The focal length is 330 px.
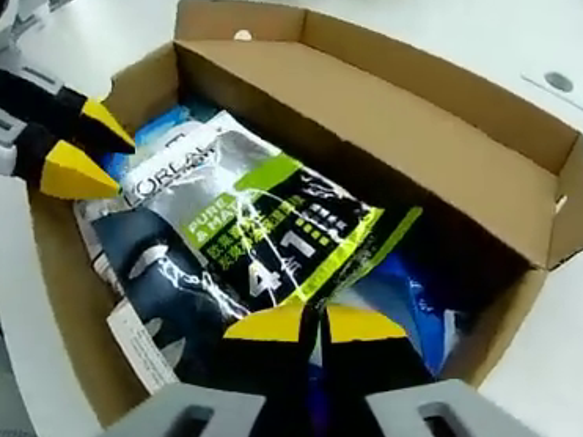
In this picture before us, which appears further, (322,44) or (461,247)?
(322,44)

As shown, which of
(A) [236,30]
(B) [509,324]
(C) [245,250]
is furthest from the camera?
(A) [236,30]

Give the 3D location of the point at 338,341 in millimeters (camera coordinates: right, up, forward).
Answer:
(13, -36, 91)

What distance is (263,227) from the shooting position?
0.497ft

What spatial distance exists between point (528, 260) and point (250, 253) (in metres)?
0.114

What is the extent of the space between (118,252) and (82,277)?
0.149 feet

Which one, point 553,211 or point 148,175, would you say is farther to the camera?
point 148,175

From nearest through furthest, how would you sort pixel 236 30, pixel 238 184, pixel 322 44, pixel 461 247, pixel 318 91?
pixel 461 247 < pixel 238 184 < pixel 318 91 < pixel 236 30 < pixel 322 44

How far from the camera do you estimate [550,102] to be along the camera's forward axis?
251 mm

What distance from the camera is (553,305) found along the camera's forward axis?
15.9 centimetres

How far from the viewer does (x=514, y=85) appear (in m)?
0.273

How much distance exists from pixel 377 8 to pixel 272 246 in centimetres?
43.0

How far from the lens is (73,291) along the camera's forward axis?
0.146m

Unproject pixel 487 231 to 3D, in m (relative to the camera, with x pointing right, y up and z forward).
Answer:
(0.073, -0.008, 0.110)

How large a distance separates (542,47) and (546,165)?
261 mm

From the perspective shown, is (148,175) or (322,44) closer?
(148,175)

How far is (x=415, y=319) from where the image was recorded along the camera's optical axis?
13.4 cm

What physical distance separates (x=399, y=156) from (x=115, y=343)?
6.78 inches

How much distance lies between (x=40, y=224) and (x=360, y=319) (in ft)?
0.578

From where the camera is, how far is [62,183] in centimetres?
14.7

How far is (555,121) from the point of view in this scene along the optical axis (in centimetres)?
17.8

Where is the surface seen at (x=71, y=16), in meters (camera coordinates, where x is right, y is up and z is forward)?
(-0.758, 0.621, 0.768)

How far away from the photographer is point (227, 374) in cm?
7.5
